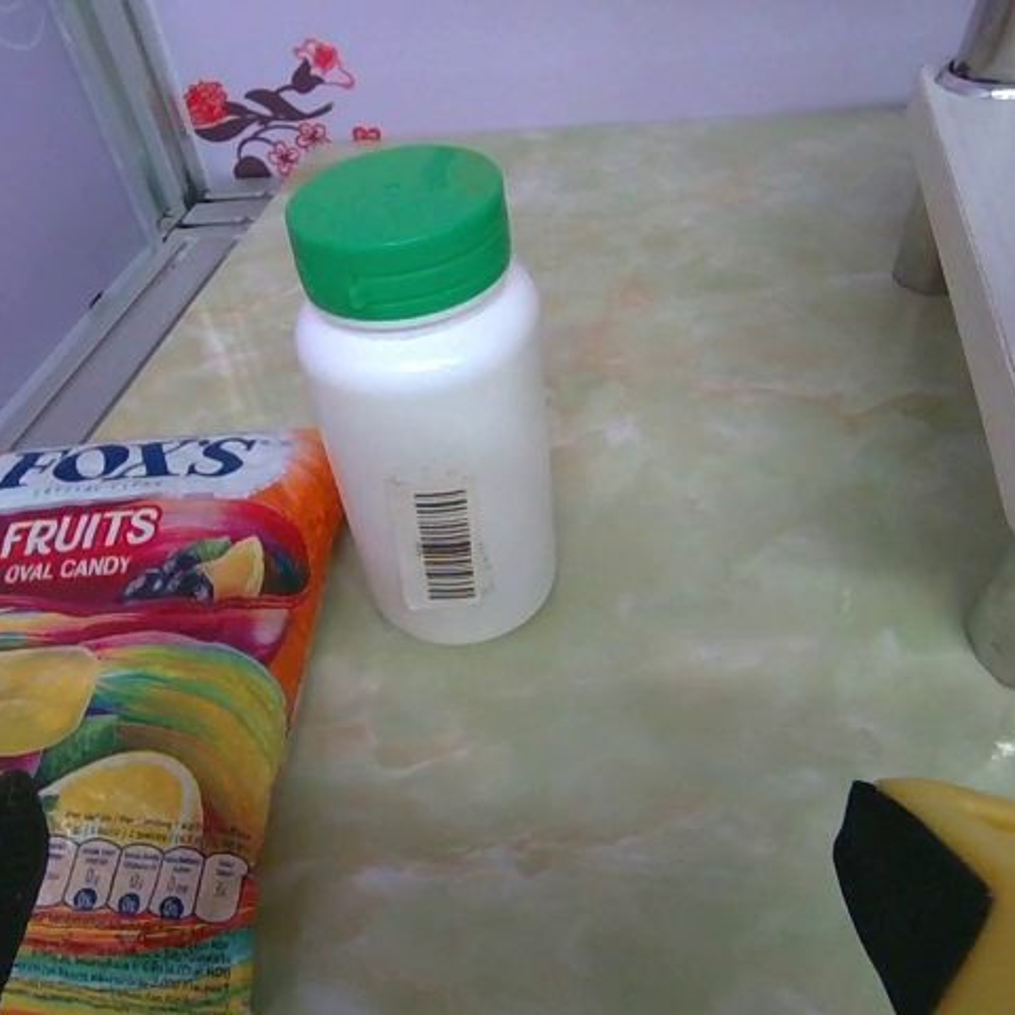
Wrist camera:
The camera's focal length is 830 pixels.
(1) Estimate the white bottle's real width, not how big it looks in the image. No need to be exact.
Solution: I'd estimate 5 centimeters.
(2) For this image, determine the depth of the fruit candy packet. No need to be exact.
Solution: Looks like 19 centimeters.
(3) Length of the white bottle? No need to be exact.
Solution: I'd put the white bottle at 11 centimeters.
